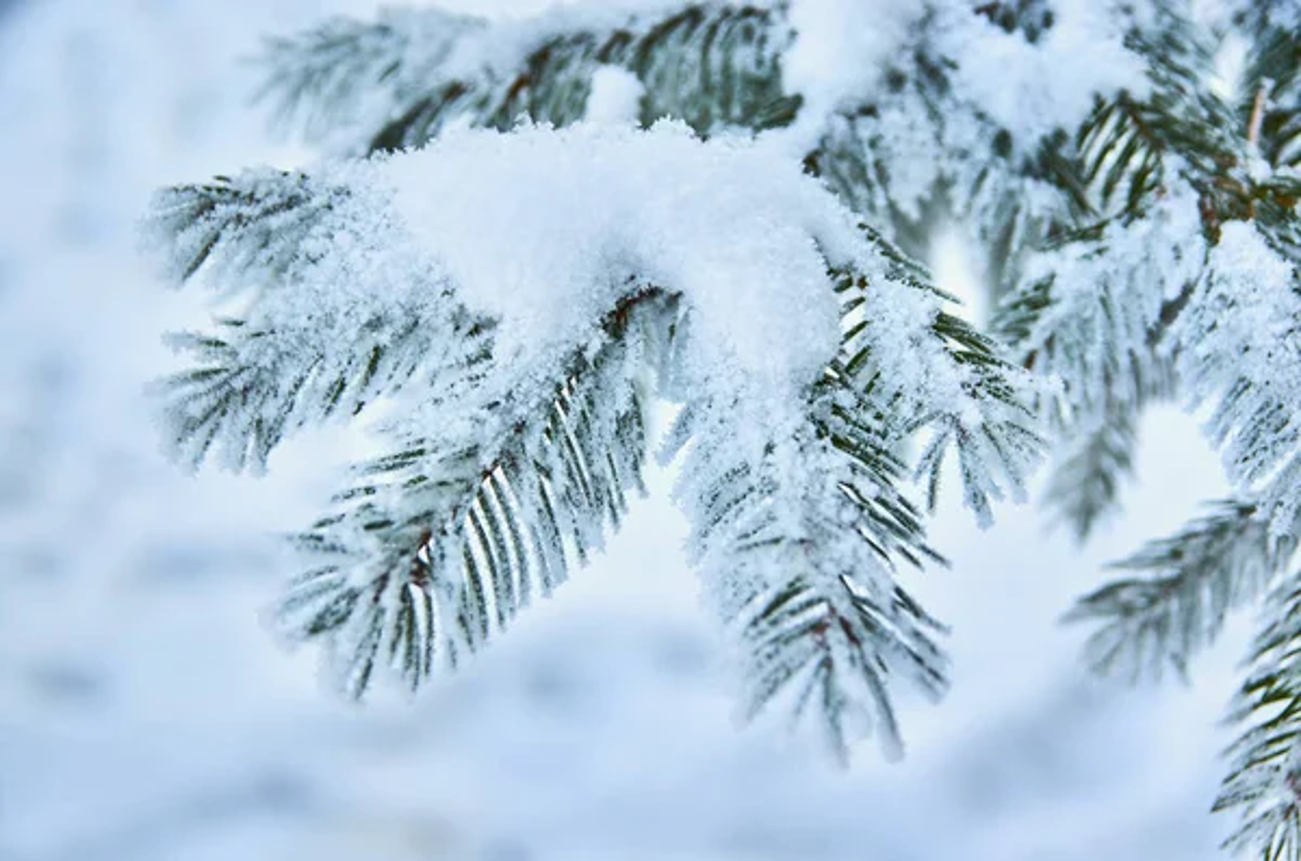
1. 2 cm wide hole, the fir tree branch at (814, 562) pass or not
no
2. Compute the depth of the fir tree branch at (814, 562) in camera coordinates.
31.7 cm
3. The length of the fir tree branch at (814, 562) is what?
9.0 cm
